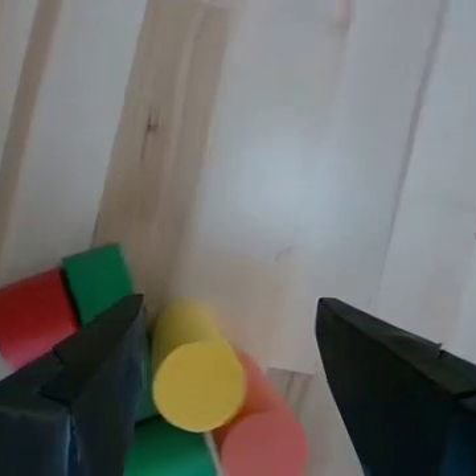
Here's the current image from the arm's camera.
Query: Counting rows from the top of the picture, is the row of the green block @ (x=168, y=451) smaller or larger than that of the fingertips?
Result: larger
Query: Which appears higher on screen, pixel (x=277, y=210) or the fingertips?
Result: pixel (x=277, y=210)
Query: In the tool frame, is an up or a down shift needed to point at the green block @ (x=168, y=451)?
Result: down
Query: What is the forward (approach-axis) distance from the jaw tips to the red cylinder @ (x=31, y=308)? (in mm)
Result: 52 mm
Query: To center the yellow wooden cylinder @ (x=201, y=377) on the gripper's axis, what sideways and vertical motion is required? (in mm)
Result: 8 mm to the left and 33 mm down
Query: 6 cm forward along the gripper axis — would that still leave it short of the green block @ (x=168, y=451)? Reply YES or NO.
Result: NO
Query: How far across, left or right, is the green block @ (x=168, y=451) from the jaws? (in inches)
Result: 0.8 in to the left
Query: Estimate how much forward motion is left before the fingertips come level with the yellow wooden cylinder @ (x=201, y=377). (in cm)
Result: 1.7 cm
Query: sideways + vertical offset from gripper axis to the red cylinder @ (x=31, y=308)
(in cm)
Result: 7.4 cm to the left and 2.8 cm down
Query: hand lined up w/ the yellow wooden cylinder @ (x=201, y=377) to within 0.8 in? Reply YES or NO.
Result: NO
